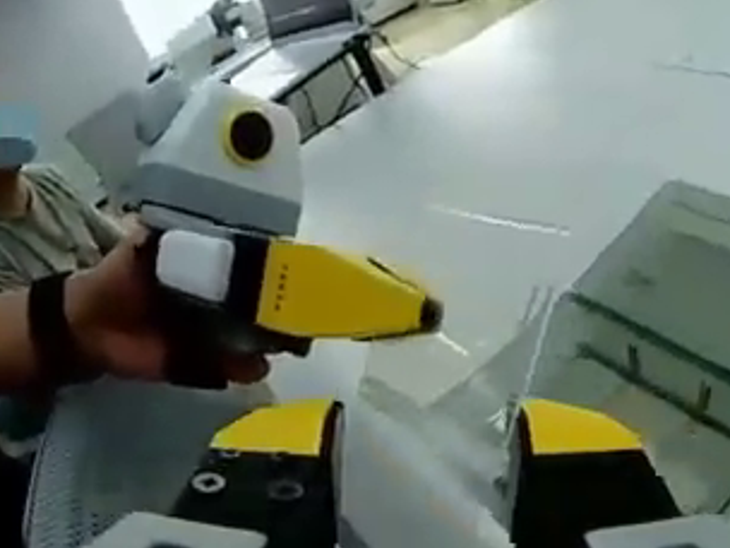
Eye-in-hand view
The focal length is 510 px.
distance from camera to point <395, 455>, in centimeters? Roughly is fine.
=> 32
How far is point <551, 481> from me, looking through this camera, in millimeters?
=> 81
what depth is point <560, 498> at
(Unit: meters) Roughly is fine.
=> 0.08
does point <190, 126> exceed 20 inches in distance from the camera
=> No
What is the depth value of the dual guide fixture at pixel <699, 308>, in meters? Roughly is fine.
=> 0.25
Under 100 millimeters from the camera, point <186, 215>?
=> No
